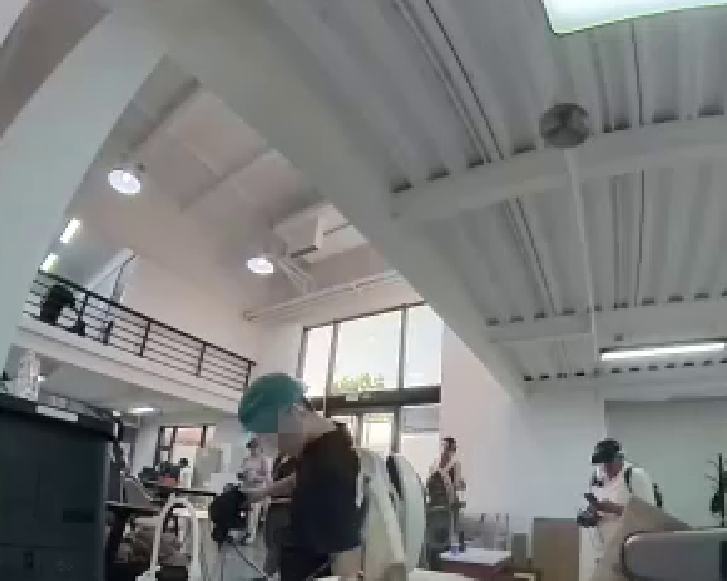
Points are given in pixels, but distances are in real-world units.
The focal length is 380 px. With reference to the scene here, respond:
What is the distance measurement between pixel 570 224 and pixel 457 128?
3.398 ft

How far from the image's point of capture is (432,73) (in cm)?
167.9

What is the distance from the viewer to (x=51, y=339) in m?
5.02

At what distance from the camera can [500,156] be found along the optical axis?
201.5cm

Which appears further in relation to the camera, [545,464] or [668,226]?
[545,464]

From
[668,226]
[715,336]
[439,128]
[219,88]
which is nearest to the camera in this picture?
[219,88]

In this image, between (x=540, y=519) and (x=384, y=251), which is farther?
(x=540, y=519)

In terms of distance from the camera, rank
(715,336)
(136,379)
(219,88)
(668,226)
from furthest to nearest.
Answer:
(136,379) → (715,336) → (668,226) → (219,88)

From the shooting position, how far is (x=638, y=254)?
248.9 centimetres

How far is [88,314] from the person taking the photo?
5.75 m

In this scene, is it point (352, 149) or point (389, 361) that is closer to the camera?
point (352, 149)

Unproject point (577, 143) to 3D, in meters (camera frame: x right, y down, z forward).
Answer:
(0.826, -0.620, 1.409)

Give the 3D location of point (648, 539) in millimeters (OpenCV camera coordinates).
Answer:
(136, 108, 124)

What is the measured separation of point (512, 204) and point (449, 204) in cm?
43.6

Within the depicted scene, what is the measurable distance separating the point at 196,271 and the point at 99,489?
678.7 cm

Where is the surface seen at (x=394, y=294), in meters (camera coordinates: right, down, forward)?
(0.577, 0.059, 7.103)

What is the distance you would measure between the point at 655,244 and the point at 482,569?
2615 millimetres

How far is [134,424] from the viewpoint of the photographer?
6.77 meters

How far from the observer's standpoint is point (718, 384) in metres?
3.68

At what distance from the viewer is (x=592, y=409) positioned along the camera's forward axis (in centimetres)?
433.6

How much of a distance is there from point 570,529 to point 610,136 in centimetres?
427.6

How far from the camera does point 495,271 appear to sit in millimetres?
2956

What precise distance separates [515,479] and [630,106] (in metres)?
4.50
